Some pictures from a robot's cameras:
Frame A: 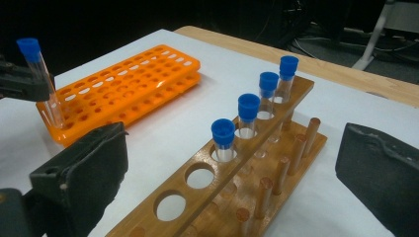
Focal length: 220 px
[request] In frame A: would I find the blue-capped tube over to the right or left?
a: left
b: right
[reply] a: left
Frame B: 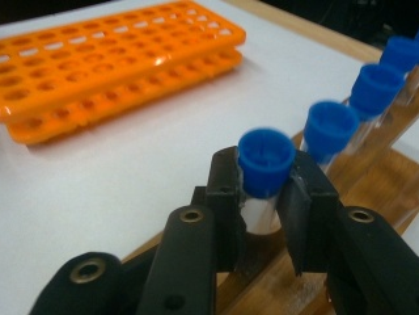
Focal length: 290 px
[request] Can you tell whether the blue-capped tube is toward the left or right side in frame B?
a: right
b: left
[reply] a: right
